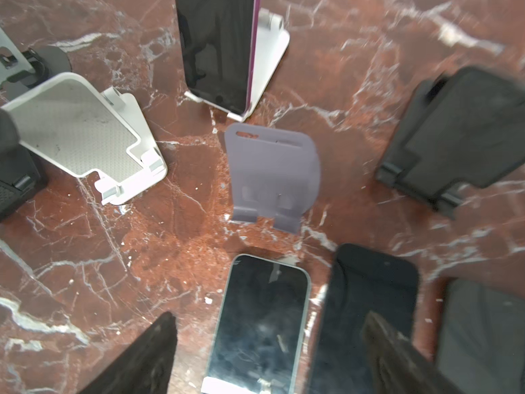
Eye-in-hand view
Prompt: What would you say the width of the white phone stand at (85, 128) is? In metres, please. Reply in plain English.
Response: Edge to edge, the white phone stand at (85, 128) spans 0.099 meters.

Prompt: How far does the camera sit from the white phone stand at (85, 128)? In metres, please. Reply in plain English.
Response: The z-distance from the camera to the white phone stand at (85, 128) is 0.179 meters.

